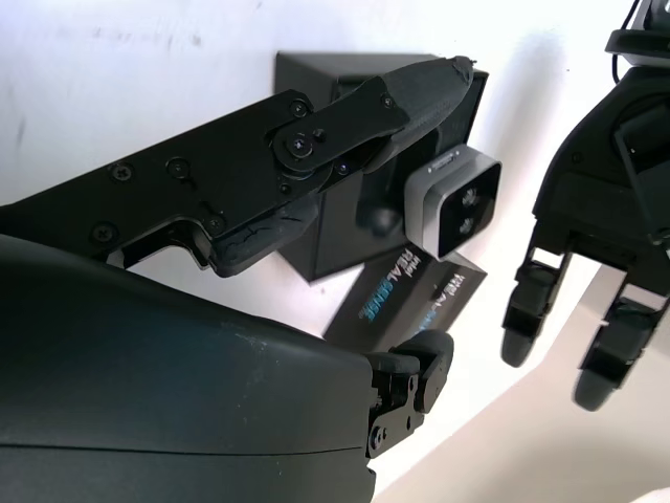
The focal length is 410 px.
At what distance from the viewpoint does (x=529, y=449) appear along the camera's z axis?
0.887 metres

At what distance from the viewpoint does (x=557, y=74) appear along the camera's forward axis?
0.281 metres

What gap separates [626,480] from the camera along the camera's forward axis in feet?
2.766

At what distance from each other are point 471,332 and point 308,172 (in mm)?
436

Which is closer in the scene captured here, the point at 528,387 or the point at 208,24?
the point at 208,24

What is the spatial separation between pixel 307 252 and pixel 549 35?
0.211m

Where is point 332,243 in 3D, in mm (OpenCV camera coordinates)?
(-5, -4, 174)

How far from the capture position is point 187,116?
0.147 m

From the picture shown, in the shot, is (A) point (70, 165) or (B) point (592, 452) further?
(B) point (592, 452)

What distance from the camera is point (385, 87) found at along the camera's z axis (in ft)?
0.329

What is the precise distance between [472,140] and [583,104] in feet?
0.450

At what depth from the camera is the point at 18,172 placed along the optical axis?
4.95 inches

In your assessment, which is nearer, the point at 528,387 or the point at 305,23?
the point at 305,23

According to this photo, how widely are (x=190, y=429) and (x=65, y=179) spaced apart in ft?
0.371

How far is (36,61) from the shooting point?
0.373 feet

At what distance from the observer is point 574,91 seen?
30.7cm

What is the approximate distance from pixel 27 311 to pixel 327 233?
0.417 ft

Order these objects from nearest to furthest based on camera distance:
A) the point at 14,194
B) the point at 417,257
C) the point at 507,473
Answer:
the point at 14,194, the point at 417,257, the point at 507,473

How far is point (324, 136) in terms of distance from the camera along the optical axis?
0.300 ft

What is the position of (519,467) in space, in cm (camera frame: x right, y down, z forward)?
(37.3, 45.7, 86.6)

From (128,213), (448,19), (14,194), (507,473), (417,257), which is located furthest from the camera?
(507,473)

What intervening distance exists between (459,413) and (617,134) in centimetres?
59.3

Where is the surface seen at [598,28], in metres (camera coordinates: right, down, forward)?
(0.177, -0.155, 0.283)
